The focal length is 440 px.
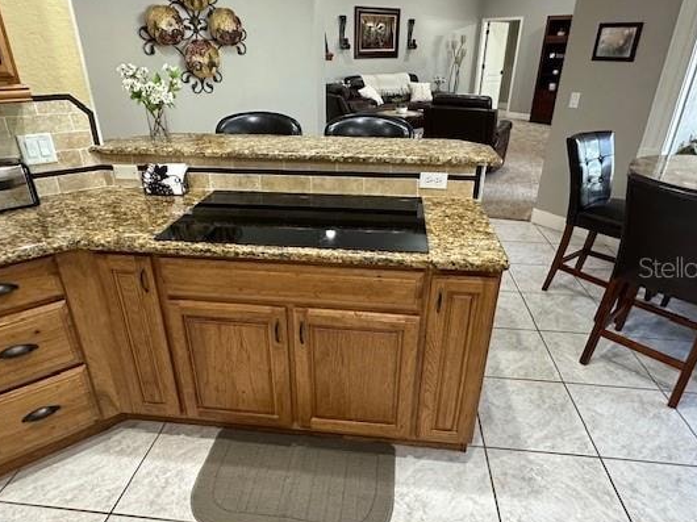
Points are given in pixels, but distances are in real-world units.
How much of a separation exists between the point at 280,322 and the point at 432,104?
15.7ft

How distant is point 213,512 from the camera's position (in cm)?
151

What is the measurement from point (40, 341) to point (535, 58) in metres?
10.8

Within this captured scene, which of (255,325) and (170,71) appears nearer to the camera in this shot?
(255,325)

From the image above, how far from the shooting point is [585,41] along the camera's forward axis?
337cm

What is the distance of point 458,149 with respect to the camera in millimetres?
1924

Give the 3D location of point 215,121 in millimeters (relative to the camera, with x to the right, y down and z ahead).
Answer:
(-1233, -1284, 4039)

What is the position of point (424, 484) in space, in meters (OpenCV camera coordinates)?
(0.28, 0.83, 1.62)

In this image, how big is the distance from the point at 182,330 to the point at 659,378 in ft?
7.38

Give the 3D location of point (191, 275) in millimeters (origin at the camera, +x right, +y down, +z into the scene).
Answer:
(-525, 49, 1452)

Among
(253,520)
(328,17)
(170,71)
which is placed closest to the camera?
(253,520)

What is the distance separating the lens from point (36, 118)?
1.73 meters

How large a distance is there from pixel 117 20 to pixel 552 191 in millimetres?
3754

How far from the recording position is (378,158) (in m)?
1.77

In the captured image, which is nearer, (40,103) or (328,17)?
(40,103)

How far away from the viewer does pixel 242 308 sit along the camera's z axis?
148 centimetres

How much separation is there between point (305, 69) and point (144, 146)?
299 centimetres

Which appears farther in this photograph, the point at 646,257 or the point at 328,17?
the point at 328,17

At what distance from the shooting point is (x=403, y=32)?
9.27 meters

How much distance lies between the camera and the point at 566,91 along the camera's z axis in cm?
358

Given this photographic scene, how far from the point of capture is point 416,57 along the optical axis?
32.1ft

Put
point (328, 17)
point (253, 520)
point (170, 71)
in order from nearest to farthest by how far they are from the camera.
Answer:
point (253, 520), point (170, 71), point (328, 17)

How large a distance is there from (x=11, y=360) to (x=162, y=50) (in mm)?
2921
